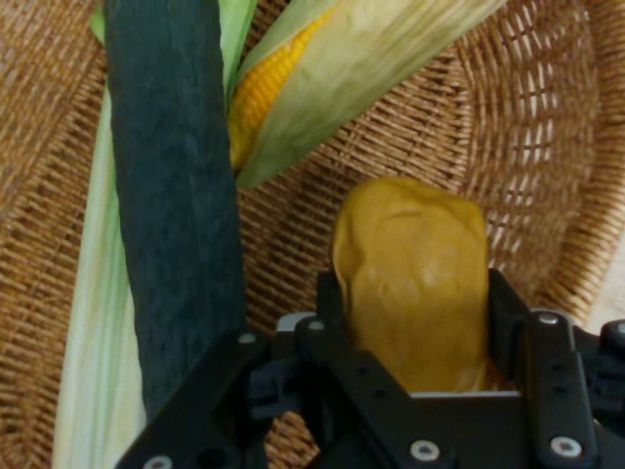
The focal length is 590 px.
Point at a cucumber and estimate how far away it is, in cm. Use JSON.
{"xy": [176, 215], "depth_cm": 19.3}
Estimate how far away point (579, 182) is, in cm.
22.1
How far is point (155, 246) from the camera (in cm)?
19.3
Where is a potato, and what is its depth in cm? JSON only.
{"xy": [411, 283], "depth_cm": 16.8}
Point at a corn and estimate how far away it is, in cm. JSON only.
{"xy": [322, 68], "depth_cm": 21.8}
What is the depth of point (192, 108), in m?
0.20
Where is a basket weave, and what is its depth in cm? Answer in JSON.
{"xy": [547, 127], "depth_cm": 24.5}
